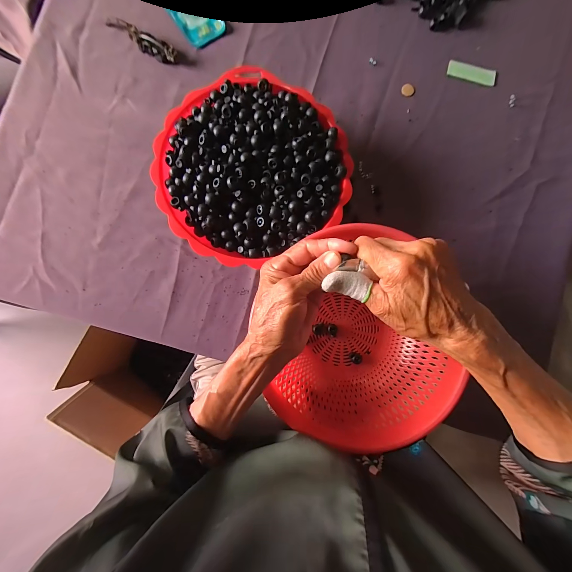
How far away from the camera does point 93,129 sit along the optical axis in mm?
397

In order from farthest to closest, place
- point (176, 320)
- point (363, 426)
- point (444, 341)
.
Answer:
point (176, 320) > point (363, 426) > point (444, 341)

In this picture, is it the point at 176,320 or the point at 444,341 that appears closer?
the point at 444,341

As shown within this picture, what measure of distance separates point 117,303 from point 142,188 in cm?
17.6

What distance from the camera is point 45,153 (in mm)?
393

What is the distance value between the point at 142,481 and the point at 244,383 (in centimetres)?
11.3

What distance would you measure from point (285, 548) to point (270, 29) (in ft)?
2.091

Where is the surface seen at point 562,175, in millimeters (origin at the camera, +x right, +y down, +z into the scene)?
(445, -177, 422)

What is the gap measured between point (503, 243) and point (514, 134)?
0.182m

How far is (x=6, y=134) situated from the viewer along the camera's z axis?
1.272 feet

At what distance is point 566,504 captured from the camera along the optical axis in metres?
0.208

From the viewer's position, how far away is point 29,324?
945 mm

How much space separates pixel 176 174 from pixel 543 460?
470 mm

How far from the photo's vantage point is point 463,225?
418 millimetres

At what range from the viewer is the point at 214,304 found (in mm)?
389

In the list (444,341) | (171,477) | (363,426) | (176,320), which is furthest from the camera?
(176,320)

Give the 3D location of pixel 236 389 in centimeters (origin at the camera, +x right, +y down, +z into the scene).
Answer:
(-4.6, 9.7, 24.0)

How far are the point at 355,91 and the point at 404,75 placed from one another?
3.41 inches

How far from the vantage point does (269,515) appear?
0.176 meters

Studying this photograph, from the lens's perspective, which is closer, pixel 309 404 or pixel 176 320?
pixel 309 404

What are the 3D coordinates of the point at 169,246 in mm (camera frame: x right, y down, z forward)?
(-176, -59, 391)

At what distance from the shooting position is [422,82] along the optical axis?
0.426 metres

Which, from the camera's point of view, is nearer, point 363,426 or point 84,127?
point 363,426
